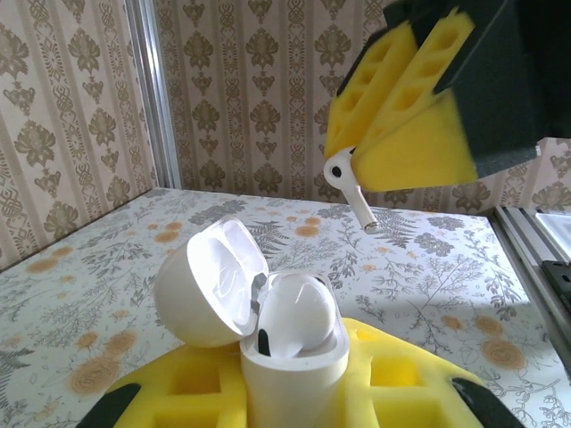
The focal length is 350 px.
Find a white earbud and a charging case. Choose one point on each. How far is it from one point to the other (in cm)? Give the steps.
White earbud: at (296, 320), depth ~ 7.3 cm
Charging case: at (212, 284), depth ~ 6.7 cm
Difference across the image ~ 1.8 cm
Depth difference = 7.3 - 6.7 = 0.6 cm
Total distance = sqrt(difference across the image**2 + depth difference**2) = sqrt(1.8**2 + 0.6**2) = 1.9 cm
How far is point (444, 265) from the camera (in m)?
0.492
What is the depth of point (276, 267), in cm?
49.7
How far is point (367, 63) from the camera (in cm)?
14.8
